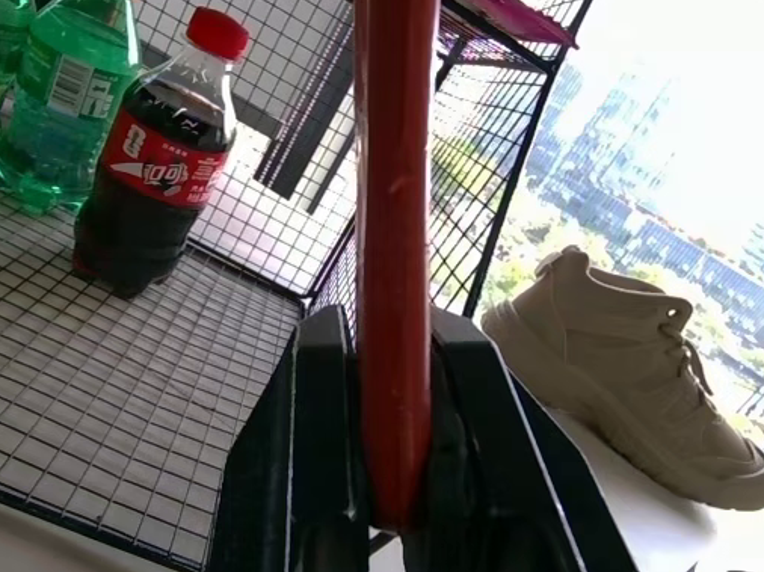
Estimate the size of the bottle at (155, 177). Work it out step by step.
Physical span ≈ 15.0 cm
Edge pixels: (112, 286), (221, 13)
Span in pixels = √((221 - 112)² + (286 - 13)²) = 294 px
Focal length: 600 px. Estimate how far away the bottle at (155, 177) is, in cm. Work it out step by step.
Depth = focal length × physical span / span in pixels = 600 × 15.0 / 294 = 30.6 cm
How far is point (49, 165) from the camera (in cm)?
34.0
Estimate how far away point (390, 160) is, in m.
0.062
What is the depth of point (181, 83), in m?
0.292
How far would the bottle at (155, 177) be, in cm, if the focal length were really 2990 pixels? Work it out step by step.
Depth = focal length × physical span / span in pixels = 2990 × 15.0 / 294 = 152.6 cm
